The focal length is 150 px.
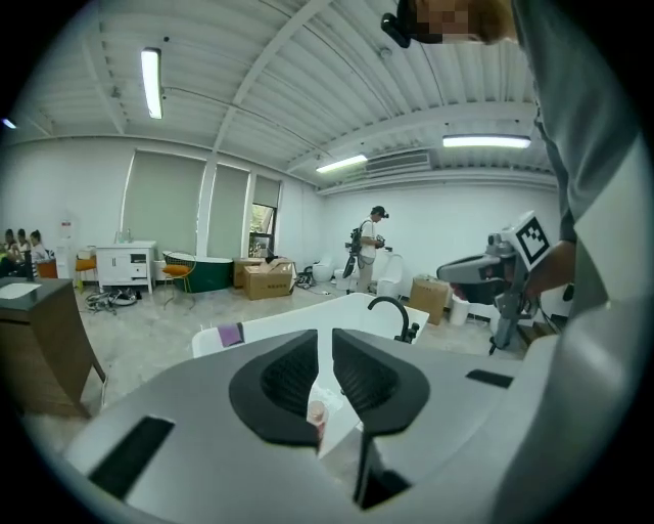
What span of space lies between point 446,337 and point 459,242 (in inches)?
67.94

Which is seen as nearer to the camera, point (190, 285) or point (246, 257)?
point (190, 285)

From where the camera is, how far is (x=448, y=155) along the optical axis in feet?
6.651

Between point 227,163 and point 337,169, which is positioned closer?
point 227,163

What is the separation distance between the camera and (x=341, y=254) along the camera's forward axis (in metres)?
4.198

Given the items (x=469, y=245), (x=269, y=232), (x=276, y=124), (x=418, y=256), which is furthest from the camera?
(x=269, y=232)

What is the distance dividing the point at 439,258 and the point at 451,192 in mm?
1294

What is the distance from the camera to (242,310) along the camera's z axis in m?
1.907

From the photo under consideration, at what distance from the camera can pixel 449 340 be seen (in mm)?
1608

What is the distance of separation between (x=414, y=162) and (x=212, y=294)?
4.124 metres

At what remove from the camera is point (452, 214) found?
7.751 ft

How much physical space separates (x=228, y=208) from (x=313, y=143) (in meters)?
2.112

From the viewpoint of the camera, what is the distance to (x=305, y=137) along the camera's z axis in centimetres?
229.5

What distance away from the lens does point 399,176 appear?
8.665 ft

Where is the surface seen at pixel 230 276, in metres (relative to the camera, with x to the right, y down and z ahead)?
(-1.806, 0.316, 2.620)

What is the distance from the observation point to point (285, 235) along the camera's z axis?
3878mm

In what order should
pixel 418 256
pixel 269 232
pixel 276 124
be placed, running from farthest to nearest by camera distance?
pixel 269 232
pixel 418 256
pixel 276 124

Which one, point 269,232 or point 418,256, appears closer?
point 418,256

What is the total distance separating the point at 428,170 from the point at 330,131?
6.151ft

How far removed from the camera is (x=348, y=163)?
8.332 ft

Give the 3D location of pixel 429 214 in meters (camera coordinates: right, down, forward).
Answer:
(2.048, -0.907, 2.657)

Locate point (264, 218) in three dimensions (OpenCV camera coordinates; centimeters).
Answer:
(-154.9, -103.7, 361.5)

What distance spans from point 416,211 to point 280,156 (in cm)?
314.1
